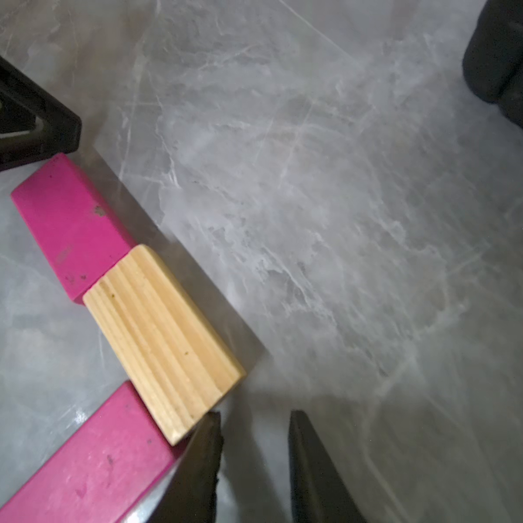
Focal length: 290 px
**Exercise: find the lateral displacement from the fingertips to the magenta block at (90,465).**
left 2.0 inches

**how much to nudge the hand left or right for the wood block at (163,340)**
left 1.2 inches

**Project the fingertip-to-wood block at (163,340) vector onto the approach axis: how long is it?**
0.6 inches

**Does pointing the jaws straight at the wood block at (163,340) require an upward or a downward shift in the gripper camera image?**
up

